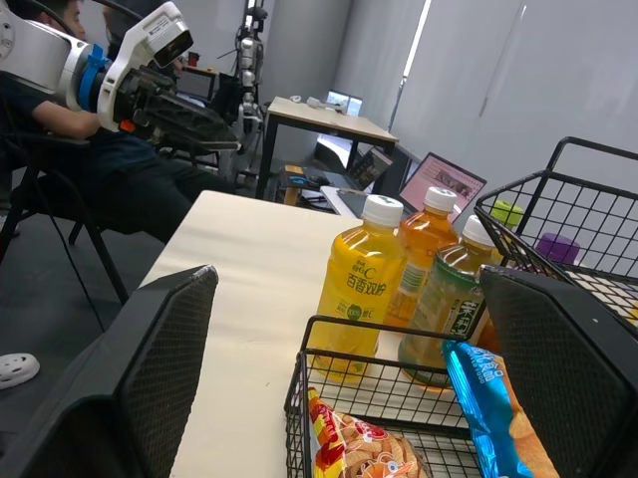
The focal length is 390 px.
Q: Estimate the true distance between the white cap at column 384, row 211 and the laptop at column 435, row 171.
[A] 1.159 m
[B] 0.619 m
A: A
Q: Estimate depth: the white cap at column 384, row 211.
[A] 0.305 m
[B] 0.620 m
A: A
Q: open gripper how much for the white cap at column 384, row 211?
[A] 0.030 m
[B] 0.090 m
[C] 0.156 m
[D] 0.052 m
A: A
